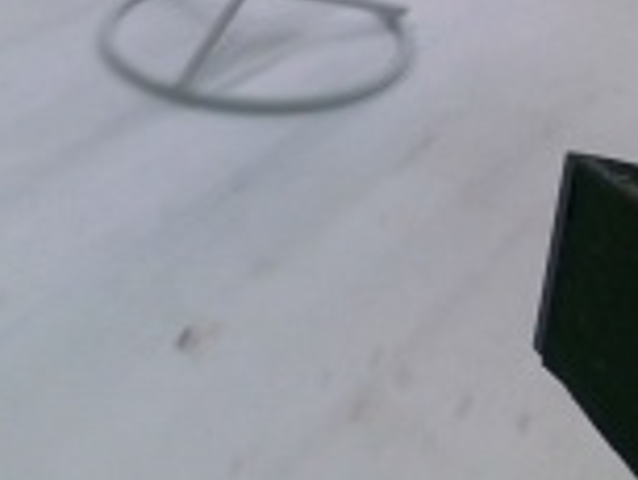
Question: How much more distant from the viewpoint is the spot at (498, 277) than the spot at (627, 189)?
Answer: 20.0cm

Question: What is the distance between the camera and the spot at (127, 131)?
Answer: 34.0cm

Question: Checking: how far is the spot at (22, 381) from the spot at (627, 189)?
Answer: 18.4cm

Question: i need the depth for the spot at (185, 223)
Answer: 30.0cm

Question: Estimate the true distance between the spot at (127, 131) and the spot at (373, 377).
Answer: 14.1cm

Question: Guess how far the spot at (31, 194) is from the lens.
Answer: 30.3cm

